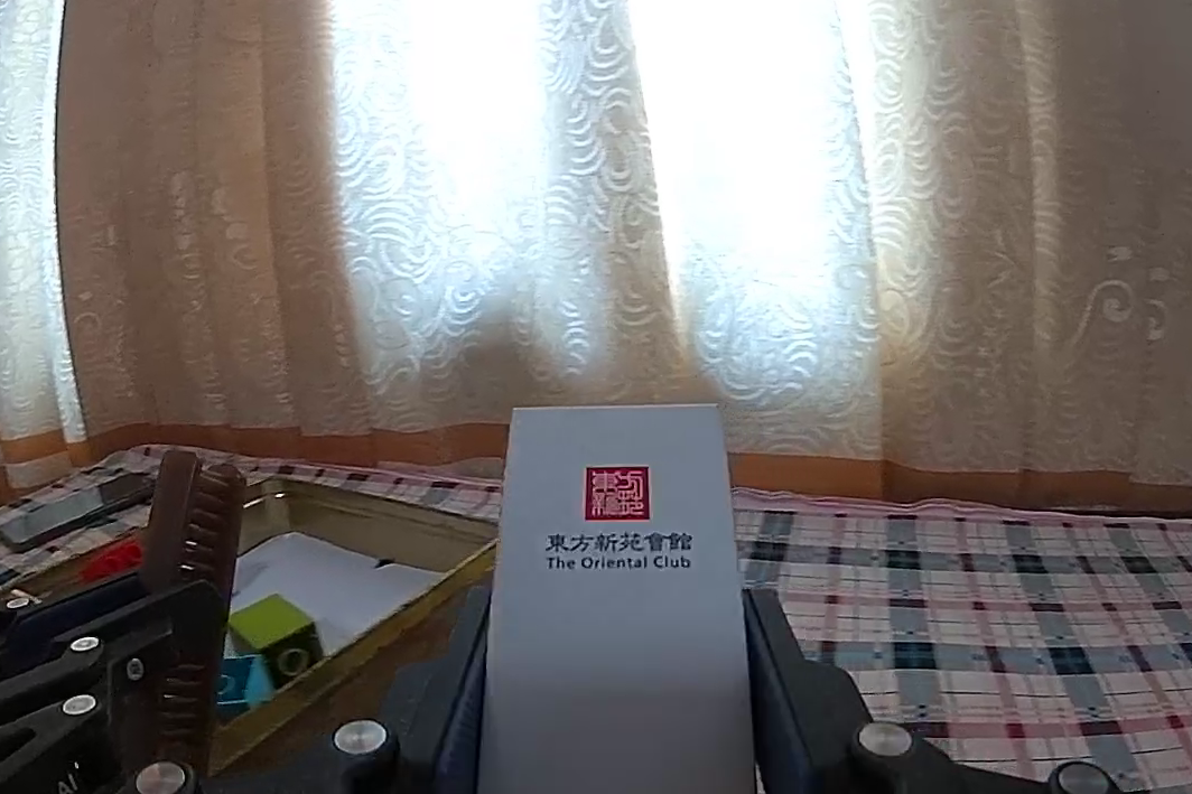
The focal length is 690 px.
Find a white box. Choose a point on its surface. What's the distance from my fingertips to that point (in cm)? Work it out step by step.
Where the fingertips would meet: at (622, 619), depth: about 12.9 cm
White box: at (617, 691), depth: about 9.7 cm
Ahead = object depth - fingertip depth = 9.7 - 12.9 = -3.2 cm
Right of the fingertips: about -0.1 cm
Down from the fingertips: about 0.2 cm
Total distance = sqrt(ahead^2 + right^2 + down^2) = sqrt((-3.2)^2 + (-0.1)^2 + 0.2^2) = 3.2 cm
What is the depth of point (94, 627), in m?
0.117
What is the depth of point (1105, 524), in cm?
39.9
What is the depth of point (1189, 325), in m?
0.370
